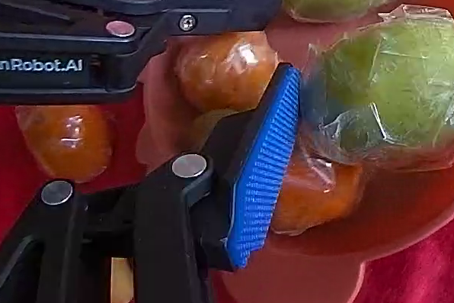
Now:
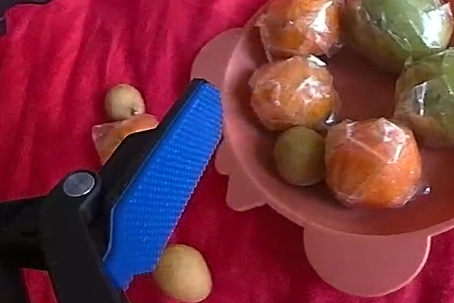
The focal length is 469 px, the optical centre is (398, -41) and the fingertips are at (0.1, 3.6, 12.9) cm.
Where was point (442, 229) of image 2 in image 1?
[383, 252]
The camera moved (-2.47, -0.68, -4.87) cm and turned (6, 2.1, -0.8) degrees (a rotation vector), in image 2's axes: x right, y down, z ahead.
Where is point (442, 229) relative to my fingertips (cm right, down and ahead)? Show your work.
Same point in image 1: (383, 252)
Lens distortion: large, but it has little effect on this depth
Corrected for the turn = (383, 252) rotated by (-6, -2.1, 0.8) degrees = (359, 326)
Disparity in y = 326 - 229 = 97 px
Pixels from centre = 326 - (-41) = 367 px
Depth = (focal length * move down - pixels from centre * move ahead) / disparity = (469 * (-0.68) - 367 * (-4.87)) / 97 = (-318.92 - (-1787.29)) / 97 = 1468.37 / 97 = 15.1 cm
Right of the camera ~ 1.6 cm
Down from the camera ~ 9.8 cm
From the fingertips = (right, down, depth) - fingertips = (1.6, 9.8, 15.1) - (0.1, 3.6, 12.9) = (1.5, 6.2, 2.2) cm
Would closing now pinch that exact spot? no
